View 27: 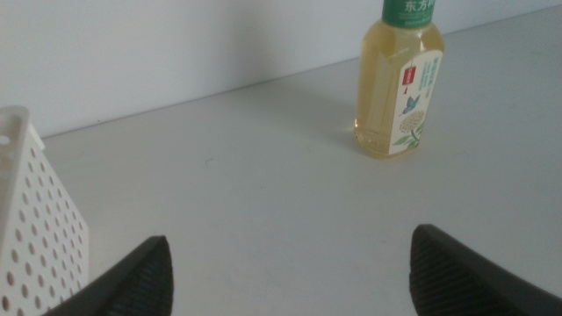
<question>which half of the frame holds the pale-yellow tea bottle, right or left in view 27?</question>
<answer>Right</answer>
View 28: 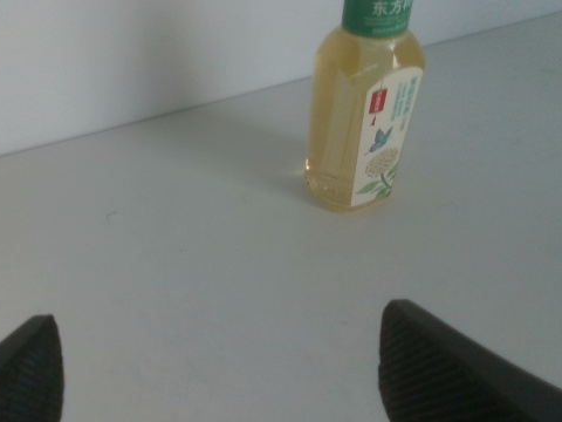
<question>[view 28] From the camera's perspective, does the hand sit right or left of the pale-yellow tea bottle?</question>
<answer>Left</answer>
